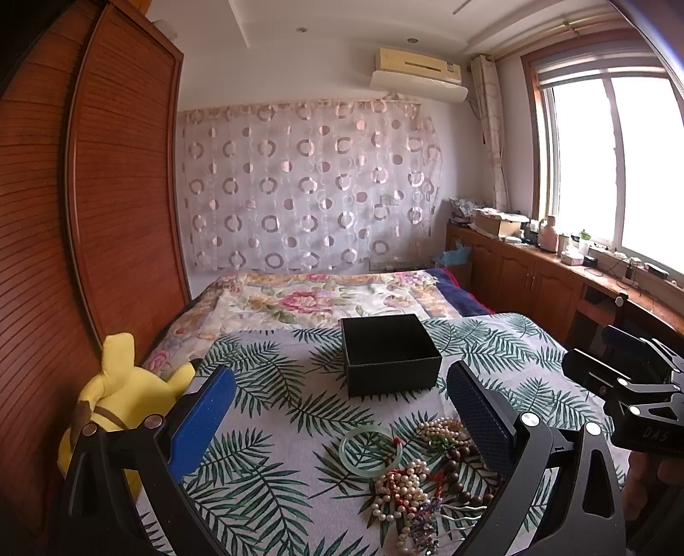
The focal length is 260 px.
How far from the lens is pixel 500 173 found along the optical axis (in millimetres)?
1782

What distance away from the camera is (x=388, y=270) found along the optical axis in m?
2.349

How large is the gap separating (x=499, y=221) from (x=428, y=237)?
0.772 meters

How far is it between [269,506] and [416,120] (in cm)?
251.3

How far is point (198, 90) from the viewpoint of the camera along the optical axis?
5.034 ft

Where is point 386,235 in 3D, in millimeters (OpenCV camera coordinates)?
(391, -486, 2242)

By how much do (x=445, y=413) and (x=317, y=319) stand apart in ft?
2.743

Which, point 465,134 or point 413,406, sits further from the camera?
point 465,134

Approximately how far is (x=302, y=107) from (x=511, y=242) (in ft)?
6.255

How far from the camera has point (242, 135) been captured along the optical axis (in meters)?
1.776

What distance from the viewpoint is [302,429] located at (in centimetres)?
28.6

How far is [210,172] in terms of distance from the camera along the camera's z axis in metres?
1.844

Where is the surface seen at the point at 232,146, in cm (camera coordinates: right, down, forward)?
(-89.4, -119.3, 179.4)

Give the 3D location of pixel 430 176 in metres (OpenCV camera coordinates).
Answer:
(0.786, -1.015, 2.080)

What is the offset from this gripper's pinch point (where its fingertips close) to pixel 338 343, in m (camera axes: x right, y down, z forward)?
(-0.005, 0.058, 0.331)

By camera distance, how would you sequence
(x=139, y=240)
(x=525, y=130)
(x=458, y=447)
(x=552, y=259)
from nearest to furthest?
1. (x=458, y=447)
2. (x=139, y=240)
3. (x=552, y=259)
4. (x=525, y=130)

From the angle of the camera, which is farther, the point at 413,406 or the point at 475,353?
the point at 475,353

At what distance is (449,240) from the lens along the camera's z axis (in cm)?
225.2

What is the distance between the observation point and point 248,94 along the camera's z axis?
1.652m

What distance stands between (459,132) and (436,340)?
7.753 ft

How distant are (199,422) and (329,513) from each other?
0.200 metres

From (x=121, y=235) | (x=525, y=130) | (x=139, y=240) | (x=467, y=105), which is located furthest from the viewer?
(x=467, y=105)

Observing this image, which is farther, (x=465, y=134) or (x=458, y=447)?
(x=465, y=134)

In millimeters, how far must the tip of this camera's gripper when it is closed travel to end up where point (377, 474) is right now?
186

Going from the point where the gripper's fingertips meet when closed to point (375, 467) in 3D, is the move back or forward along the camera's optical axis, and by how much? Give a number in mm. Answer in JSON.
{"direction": "forward", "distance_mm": 103}

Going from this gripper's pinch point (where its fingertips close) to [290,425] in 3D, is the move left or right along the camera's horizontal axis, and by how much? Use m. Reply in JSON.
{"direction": "left", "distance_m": 0.063}

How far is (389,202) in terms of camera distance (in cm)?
213.6
